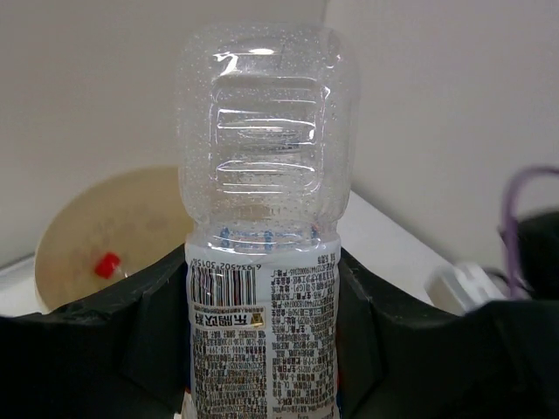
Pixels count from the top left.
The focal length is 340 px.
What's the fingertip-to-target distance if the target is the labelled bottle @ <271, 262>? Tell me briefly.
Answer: The labelled bottle @ <271, 262> sits 1.8in from the gripper's fingertips.
